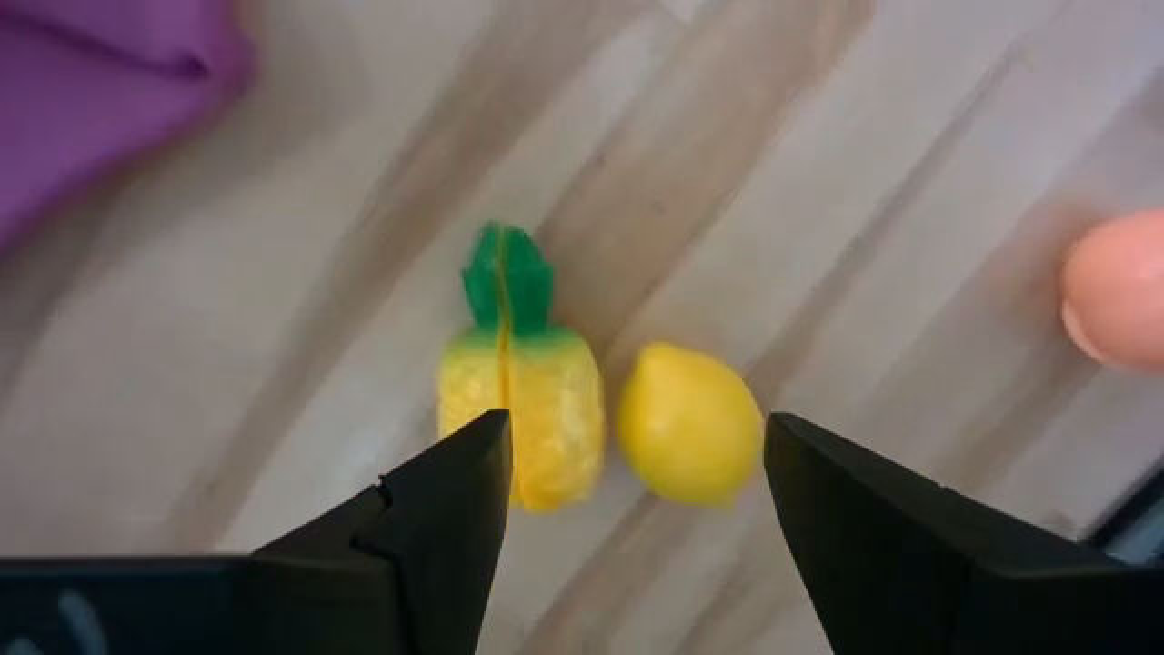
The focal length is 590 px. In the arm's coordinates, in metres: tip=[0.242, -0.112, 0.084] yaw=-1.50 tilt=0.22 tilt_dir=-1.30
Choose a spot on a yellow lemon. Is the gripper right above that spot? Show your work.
Yellow lemon: at (688, 421)
Where the gripper would land: (556, 307)
Gap right in the picture ≈ 0.041 m
Gap up in the picture ≈ -0.038 m
Picture right, in the arm's axes = (cos(yaw), sin(yaw)) = (cos(-1.50), sin(-1.50)) = (0.071, -0.997)
Picture up, in the arm's axes = (-sin(yaw), cos(yaw)) = (0.997, 0.071)
Move = gap right × picture right + gap up × picture up = 0.041 × (0.071, -0.997) + (-0.038) × (0.997, 0.071) = (-0.035, -0.044) m
Goal = tip + move = (0.242, -0.112) + (-0.035, -0.044) = (0.207, -0.156) m
Distance to move = √((-0.035)² + (-0.044)²) = 0.056 m
Lined up (within 0.02 m)? 0.056 ≥ 0.02, so no
